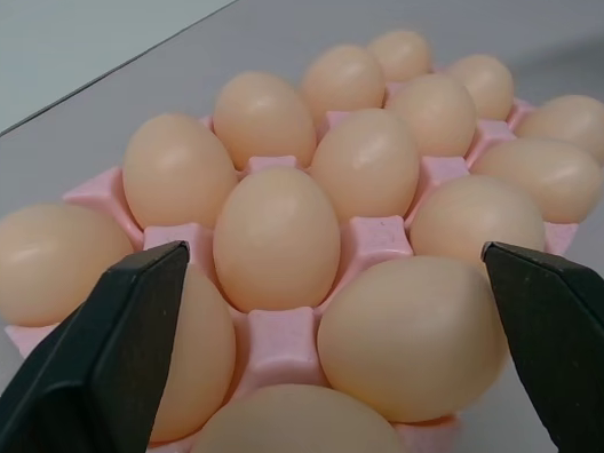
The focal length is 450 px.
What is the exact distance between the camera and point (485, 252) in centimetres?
10.8

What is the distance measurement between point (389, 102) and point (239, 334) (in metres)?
0.120

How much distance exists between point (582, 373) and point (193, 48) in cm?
28.6

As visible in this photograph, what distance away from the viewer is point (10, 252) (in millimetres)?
113

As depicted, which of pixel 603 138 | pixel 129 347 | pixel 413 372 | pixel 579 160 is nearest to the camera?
pixel 129 347

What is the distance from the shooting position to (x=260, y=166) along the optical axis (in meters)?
0.159

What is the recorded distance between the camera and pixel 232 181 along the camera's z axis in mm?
155

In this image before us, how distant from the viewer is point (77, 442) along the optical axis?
6.0 centimetres

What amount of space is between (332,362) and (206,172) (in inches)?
2.98

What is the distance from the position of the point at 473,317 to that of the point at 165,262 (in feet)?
0.222

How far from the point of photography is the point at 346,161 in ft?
0.490

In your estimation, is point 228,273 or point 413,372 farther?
point 228,273

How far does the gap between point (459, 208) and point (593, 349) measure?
0.067m

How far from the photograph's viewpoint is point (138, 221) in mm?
147

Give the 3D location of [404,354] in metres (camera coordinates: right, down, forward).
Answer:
(0.022, 0.028, 0.098)

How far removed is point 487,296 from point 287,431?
0.180ft

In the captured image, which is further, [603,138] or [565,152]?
[603,138]

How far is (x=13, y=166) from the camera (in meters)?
0.196

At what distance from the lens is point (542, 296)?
80mm

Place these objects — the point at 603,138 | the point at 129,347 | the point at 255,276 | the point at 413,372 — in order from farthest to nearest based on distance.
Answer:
the point at 603,138 → the point at 255,276 → the point at 413,372 → the point at 129,347

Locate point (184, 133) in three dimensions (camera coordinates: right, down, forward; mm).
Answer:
(-39, -31, 150)

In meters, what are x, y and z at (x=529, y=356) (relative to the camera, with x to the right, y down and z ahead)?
(0.042, 0.024, 0.084)
